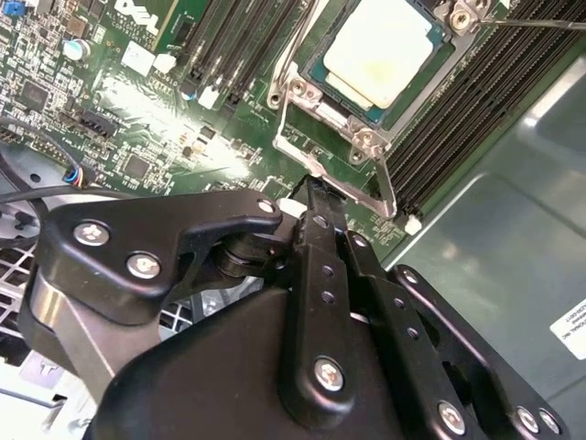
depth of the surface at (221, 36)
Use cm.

about 17.1 cm

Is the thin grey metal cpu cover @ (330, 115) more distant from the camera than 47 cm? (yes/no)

no

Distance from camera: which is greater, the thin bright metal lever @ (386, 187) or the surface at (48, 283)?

the thin bright metal lever @ (386, 187)

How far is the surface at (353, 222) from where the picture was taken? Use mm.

about 230 mm

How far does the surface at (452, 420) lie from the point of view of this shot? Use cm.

about 6.5 cm

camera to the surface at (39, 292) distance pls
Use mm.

about 68 mm

